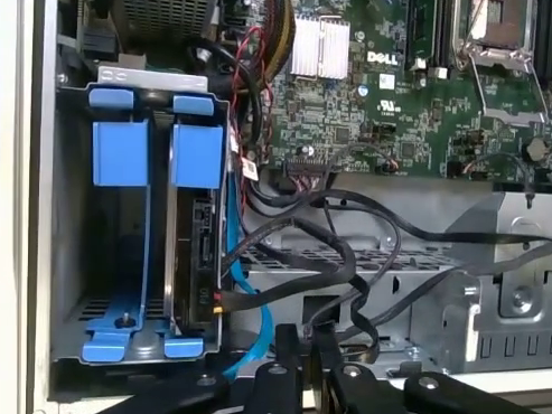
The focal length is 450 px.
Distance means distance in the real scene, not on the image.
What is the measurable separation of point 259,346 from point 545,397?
154 millimetres

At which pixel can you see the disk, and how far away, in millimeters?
(195,256), 195 millimeters

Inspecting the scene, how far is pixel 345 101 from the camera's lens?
0.35 meters

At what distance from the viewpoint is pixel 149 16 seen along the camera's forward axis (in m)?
0.25

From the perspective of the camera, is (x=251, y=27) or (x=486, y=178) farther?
(x=486, y=178)

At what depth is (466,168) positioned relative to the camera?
14.91 inches

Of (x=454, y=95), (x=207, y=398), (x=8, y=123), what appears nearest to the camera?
(x=207, y=398)

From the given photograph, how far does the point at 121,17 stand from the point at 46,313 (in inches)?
6.33

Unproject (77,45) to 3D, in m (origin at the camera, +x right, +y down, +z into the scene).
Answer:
(-0.083, -0.068, 0.183)

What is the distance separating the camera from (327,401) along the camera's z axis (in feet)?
0.37

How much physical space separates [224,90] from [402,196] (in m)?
0.19

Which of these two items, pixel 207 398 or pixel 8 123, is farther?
pixel 8 123

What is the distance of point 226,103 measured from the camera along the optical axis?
0.19m

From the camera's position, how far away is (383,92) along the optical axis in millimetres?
355

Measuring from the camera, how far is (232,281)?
0.779ft

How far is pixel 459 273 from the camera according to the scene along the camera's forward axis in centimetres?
23.7

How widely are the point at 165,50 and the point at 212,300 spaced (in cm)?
19.3

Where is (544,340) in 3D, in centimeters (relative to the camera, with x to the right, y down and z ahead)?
(18.7, 9.3, 30.9)
